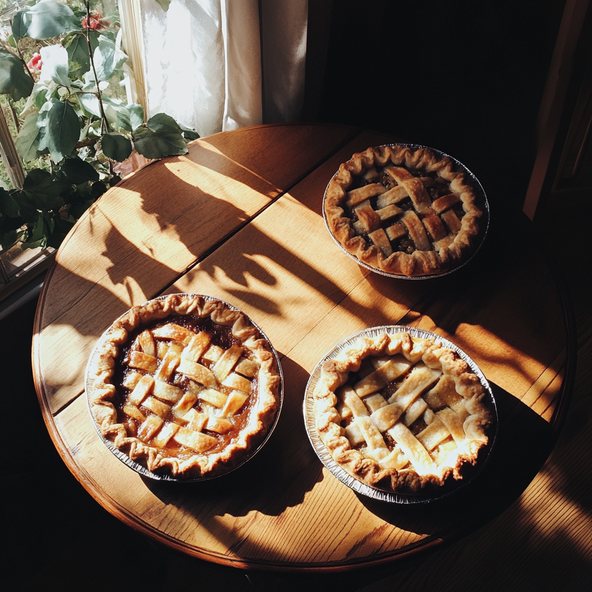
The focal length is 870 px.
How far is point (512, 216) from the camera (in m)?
1.197
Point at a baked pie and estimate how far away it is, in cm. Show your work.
Location: (185, 385)
Opposite edges: (91, 367), (277, 404)
Apparent size = sqrt((277 - 91)**2 + (404 - 367)**2) = 190 px
Actual size ~ 22.3 cm
Distance = focal length * actual size / apparent size = 870 * 22.3 / 190 = 102.1 cm
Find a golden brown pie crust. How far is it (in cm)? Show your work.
Location: (159, 399)
Opposite edges: (89, 376), (277, 397)
Apparent size = sqrt((277 - 89)**2 + (397 - 376)**2) = 189 px
Actual size ~ 22.1 cm
Distance = focal length * actual size / apparent size = 870 * 22.1 / 189 = 101.7 cm
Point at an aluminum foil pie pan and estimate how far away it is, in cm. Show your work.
Location: (166, 474)
Opposite edges: (95, 428), (281, 391)
Apparent size = sqrt((281 - 95)**2 + (428 - 391)**2) = 190 px
Actual size ~ 21.2 cm
Distance = focal length * actual size / apparent size = 870 * 21.2 / 190 = 97.1 cm
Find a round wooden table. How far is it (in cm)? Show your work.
Location: (302, 311)
Opposite edges: (50, 270), (555, 432)
Apparent size = sqrt((555 - 50)**2 + (432 - 270)**2) = 530 px
Actual size ~ 67.5 cm
Distance = focal length * actual size / apparent size = 870 * 67.5 / 530 = 110.8 cm
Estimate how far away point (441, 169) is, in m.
1.186
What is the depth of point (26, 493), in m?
1.421
